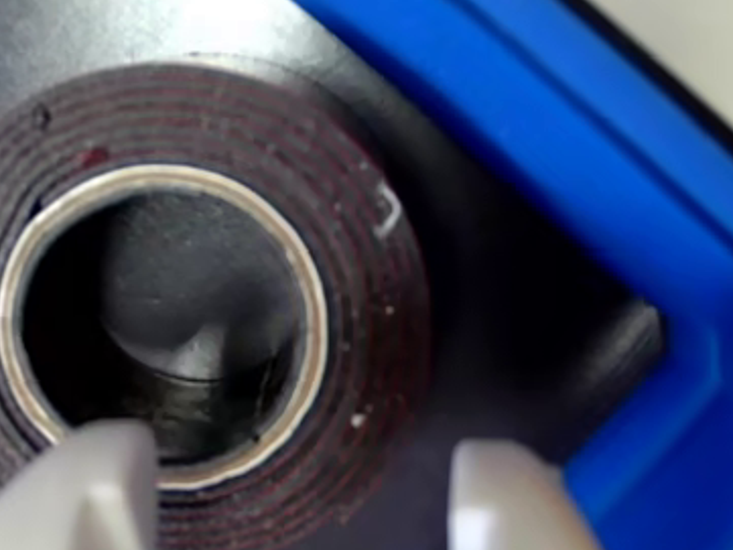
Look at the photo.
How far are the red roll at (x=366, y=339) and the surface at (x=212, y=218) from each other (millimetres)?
My estimate is 43 millimetres.
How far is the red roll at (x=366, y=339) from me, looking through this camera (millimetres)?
The camera is 145 millimetres from the red roll at (x=366, y=339).
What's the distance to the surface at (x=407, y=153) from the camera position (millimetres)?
Roughly 171 millimetres.
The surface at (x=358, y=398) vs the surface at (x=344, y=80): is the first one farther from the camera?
No
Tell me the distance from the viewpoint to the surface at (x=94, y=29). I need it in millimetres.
Its depth is about 168 millimetres.
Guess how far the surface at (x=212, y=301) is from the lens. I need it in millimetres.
Roughly 173 millimetres.
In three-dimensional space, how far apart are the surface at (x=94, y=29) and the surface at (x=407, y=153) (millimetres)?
The distance is about 65 millimetres.
